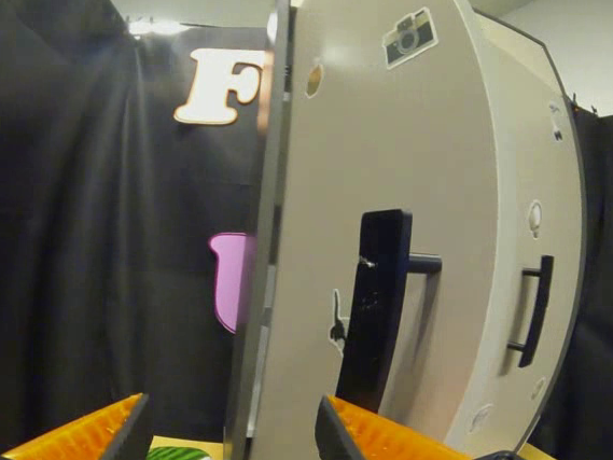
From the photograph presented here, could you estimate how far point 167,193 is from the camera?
2.380 ft

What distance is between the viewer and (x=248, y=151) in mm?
760

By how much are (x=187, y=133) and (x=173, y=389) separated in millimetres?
722

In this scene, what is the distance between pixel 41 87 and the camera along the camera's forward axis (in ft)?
1.250

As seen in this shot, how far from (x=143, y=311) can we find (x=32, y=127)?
53.2 cm

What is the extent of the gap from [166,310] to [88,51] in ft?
2.252

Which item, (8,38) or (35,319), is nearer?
(8,38)

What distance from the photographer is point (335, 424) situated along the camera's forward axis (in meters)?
0.108

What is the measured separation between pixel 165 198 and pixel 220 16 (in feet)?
1.985

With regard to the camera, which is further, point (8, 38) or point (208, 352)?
point (208, 352)

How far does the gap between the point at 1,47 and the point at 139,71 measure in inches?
19.25

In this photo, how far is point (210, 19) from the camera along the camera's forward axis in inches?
29.77

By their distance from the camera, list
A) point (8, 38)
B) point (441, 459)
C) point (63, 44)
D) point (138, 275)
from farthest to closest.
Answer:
point (138, 275), point (63, 44), point (8, 38), point (441, 459)

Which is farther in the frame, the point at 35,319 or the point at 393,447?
the point at 35,319

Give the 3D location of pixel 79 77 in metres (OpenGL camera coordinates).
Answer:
(-0.413, 0.349, -0.494)

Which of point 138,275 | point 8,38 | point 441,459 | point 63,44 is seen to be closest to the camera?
point 441,459

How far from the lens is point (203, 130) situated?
0.739m

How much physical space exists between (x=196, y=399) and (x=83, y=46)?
0.967 m

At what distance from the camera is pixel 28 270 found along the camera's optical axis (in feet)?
1.346

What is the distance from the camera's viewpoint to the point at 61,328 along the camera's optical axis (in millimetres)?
529

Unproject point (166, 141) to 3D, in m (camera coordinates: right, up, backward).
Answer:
(-0.314, 0.237, -0.725)

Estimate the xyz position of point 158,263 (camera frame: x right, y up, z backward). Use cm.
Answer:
(-33.2, -8.5, -72.5)

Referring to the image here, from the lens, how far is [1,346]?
1.063ft
